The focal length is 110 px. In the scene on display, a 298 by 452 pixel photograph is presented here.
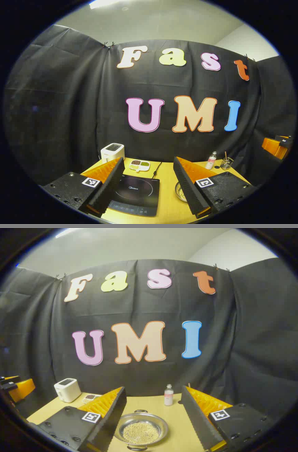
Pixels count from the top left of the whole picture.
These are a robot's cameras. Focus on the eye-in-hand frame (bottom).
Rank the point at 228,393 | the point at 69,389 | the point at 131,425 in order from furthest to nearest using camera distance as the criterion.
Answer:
1. the point at 228,393
2. the point at 69,389
3. the point at 131,425

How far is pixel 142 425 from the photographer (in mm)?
410

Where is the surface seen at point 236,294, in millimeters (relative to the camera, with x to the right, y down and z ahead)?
(806, -493, 696)

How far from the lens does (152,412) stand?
1.860 feet

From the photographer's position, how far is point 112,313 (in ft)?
2.368

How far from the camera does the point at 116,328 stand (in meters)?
0.735

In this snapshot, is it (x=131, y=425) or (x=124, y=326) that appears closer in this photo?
(x=131, y=425)

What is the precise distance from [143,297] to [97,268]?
54.0cm

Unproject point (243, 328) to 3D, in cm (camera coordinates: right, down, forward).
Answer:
(76.2, -10.7, 63.6)

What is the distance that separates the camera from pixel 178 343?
0.788 m

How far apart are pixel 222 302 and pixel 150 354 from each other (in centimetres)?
79.1

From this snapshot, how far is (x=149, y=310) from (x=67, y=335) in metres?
0.641

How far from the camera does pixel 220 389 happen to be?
2.526 ft

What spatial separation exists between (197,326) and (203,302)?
244 millimetres

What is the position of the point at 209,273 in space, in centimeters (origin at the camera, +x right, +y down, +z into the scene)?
(57.4, -73.6, 75.5)

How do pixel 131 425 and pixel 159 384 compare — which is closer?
pixel 131 425

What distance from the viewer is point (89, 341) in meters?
0.702

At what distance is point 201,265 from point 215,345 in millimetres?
891

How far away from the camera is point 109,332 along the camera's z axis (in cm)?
73.1

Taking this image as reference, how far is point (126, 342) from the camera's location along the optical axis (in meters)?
0.753

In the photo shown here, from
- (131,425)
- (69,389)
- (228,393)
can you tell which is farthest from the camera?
(228,393)

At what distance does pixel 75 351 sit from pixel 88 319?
0.941 ft
